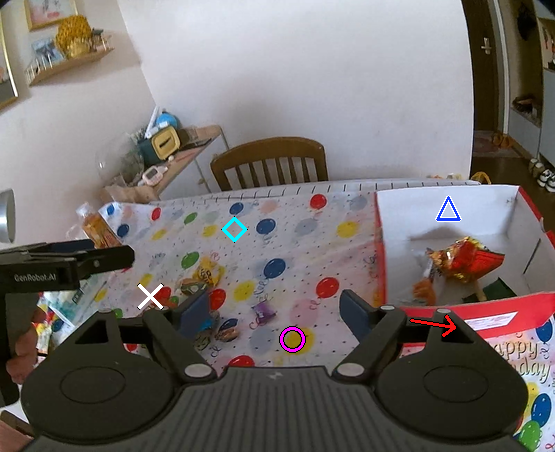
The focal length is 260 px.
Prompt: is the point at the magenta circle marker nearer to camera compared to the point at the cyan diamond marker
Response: Yep

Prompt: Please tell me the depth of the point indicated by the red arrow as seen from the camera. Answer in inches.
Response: 3 in

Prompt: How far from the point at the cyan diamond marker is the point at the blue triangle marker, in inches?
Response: 17 in

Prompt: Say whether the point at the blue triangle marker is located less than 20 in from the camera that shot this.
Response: Yep

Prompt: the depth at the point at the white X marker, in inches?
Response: 19 in

